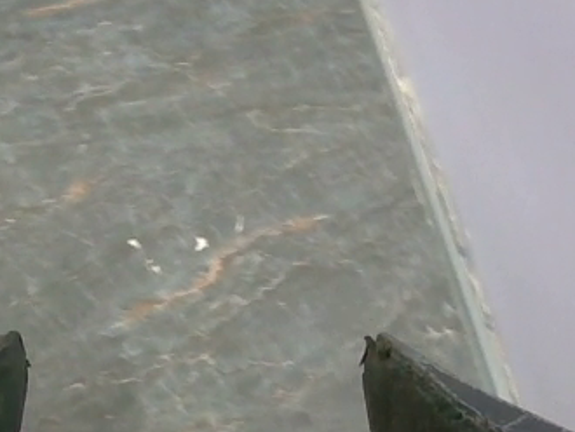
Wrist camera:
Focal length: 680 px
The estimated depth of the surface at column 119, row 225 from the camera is 18.4 inches.
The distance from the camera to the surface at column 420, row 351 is 19.3 inches.
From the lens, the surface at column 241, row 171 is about 20.5 inches away.
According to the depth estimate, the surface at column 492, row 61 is 21.4 inches from the camera.
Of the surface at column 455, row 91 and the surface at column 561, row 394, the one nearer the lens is the surface at column 561, row 394.
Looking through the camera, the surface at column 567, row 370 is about 19.0 inches away.
